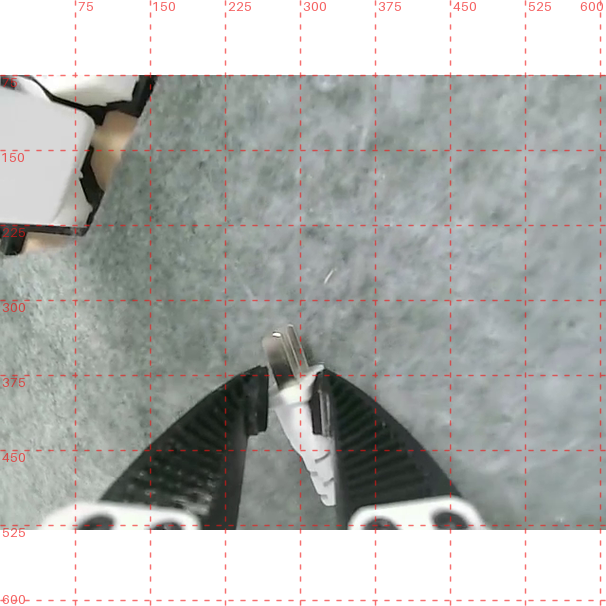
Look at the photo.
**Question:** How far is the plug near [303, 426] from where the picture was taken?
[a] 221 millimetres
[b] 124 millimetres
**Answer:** [b] 124 millimetres

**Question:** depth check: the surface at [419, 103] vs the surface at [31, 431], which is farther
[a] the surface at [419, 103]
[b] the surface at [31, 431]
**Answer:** [b] the surface at [31, 431]

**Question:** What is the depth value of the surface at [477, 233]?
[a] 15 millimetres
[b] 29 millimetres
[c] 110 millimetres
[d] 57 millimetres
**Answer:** [c] 110 millimetres

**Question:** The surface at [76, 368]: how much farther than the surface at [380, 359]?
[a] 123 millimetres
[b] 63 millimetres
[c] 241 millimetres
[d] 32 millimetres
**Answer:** [b] 63 millimetres

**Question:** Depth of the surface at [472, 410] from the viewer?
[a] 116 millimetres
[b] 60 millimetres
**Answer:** [a] 116 millimetres

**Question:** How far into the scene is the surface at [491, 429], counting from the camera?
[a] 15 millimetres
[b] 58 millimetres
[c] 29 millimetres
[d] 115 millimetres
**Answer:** [d] 115 millimetres

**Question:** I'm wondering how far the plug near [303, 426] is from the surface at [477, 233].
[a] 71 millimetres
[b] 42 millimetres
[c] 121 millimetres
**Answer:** [a] 71 millimetres

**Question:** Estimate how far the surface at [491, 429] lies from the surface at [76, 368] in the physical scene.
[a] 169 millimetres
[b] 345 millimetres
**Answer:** [a] 169 millimetres

